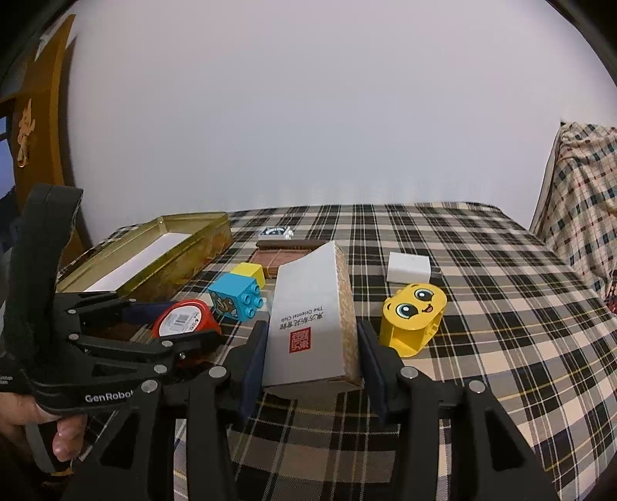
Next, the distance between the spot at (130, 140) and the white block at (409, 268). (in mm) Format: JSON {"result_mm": 774}
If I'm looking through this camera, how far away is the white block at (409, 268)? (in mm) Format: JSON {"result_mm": 230}
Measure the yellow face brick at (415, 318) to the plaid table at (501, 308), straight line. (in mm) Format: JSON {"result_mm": 126}
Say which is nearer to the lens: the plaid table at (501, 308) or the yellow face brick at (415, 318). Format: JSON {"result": "yellow face brick"}
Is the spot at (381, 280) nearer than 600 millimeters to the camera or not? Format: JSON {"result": true}
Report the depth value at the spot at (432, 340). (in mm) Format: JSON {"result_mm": 169}
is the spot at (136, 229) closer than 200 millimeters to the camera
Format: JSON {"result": false}
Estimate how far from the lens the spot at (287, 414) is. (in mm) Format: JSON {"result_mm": 128}
